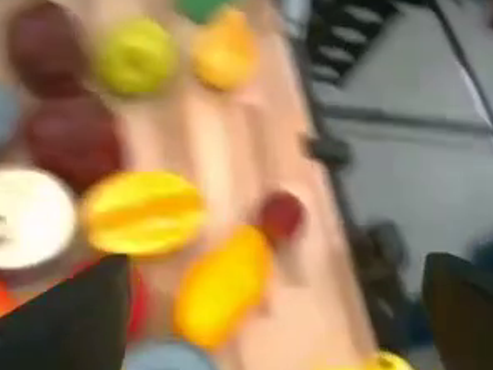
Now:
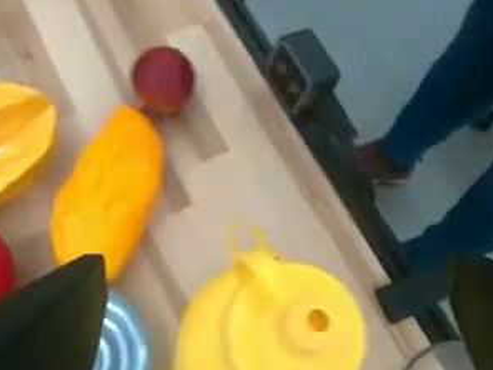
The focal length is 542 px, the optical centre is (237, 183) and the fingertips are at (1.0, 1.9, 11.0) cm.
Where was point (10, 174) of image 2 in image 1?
[163, 241]
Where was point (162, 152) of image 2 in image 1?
[265, 269]
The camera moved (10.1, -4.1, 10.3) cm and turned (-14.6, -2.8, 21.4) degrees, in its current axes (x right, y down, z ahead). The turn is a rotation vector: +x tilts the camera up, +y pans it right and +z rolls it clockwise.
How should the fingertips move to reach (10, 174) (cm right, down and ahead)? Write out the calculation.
Same point in image 1: (163, 241)
Lens distortion: small
With the camera's turn undone = (163, 241) rotated by (14.6, 2.8, -21.4) degrees = (190, 123)
Parallax in x = 190 − 10 = 180 px
Pixels from centre = 190 − 237 = -47 px
Depth = (focal length × move right − pixels from centre × move ahead) / parallax = (542 × 10.1 − (-47) × 10.3) / 180 = (5474.2 − (-484.1)) / 180 = 5958.3 / 180 = 33.1 cm
Right of the camera = (x − centre x) × depth / focal length = (10 − 237) × 33.1 / 542 = -13.9 cm
Down from the camera = (y − centre y) × depth / focal length = (174 − 183) × 33.1 / 542 = -0.5 cm
From the fingertips = (right, down, depth) − fingertips = (-13.9, -0.5, 33.1) − (1.0, 1.9, 11.0) = (-14.9, -2.4, 22.1) cm
Would the fingertips close on that exact spot? no
